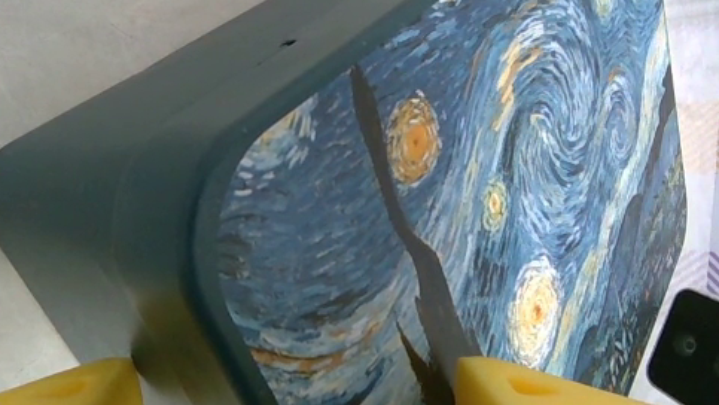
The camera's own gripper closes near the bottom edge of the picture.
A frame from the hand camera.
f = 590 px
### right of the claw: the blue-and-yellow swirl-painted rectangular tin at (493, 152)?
Yes.

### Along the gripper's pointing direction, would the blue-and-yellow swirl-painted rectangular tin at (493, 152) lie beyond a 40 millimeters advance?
No.

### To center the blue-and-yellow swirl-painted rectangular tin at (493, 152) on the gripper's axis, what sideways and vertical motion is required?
34 millimeters to the right; 31 millimeters up.

